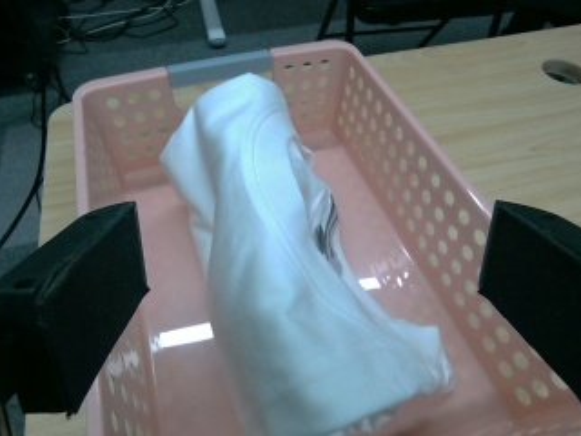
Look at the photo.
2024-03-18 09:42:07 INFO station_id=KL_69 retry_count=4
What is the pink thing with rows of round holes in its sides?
a plastic basket

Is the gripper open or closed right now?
open

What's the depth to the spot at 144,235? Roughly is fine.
approx. 29 cm

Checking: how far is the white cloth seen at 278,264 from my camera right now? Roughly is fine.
approx. 17 cm

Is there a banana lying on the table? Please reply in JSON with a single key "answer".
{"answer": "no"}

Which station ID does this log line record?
KL_69

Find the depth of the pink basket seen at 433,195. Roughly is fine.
approx. 25 cm

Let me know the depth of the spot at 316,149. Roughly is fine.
approx. 35 cm

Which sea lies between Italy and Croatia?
The Adriatic Sea lies between Italy and Croatia.

